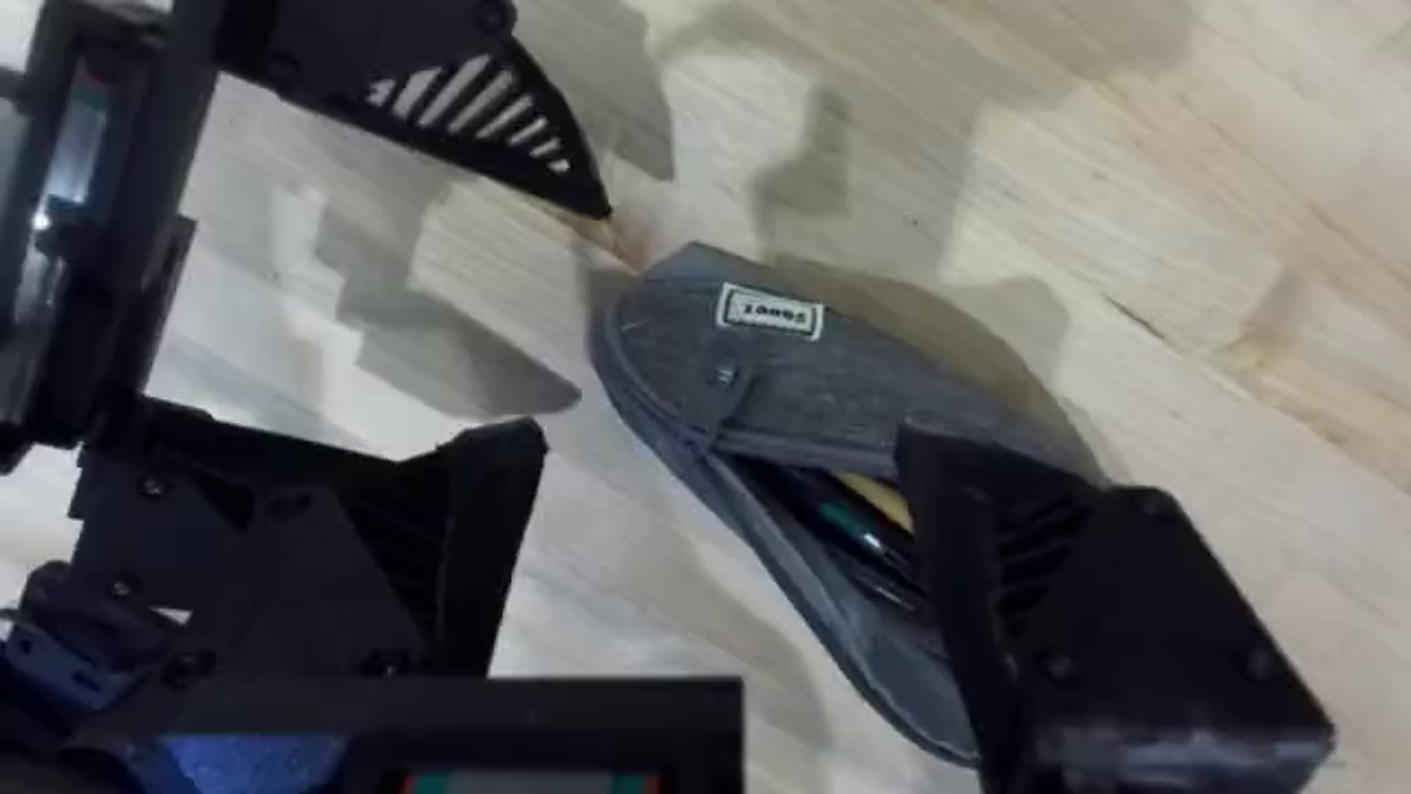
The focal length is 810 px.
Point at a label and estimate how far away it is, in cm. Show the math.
Position in the image: (757, 309)
Endpoints: (717, 304), (822, 320)
Size in pixels = sqrt((822 - 717)^2 + (320 - 304)^2) = 106 px
Physical size ≈ 3.7 cm
Depth = focal length * physical size / size in pixels = 810 * 3.7 / 106 = 28.3 cm
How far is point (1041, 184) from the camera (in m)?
0.30
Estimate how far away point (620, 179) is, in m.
0.32
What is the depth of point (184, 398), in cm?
37.2
